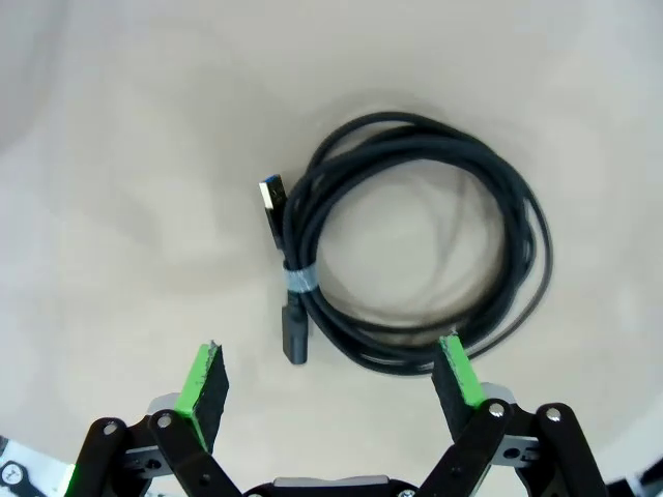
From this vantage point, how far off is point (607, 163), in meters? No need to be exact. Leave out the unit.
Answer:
0.17
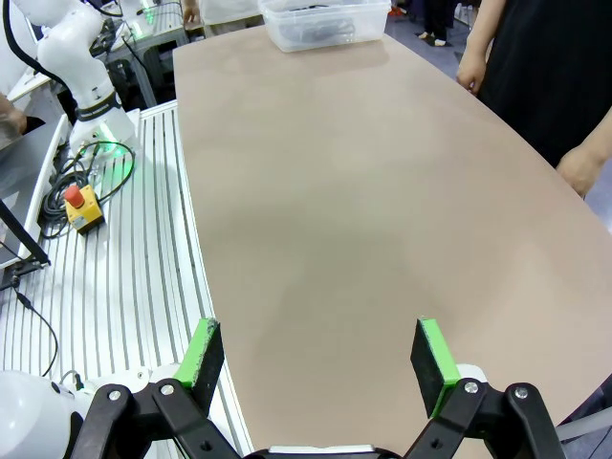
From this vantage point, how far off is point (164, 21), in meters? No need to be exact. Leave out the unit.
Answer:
1.70
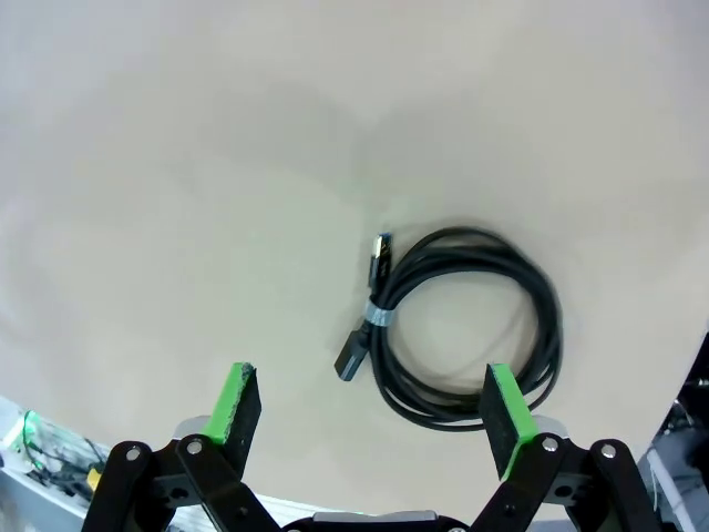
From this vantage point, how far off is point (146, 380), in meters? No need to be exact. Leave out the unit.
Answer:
0.30
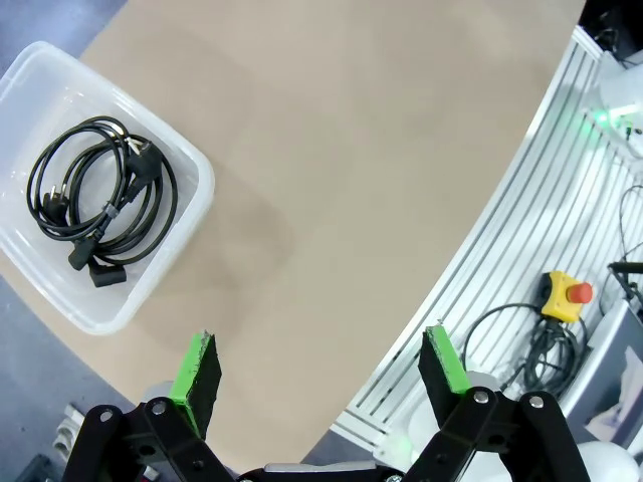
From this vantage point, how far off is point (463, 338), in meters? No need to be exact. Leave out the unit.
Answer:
0.59
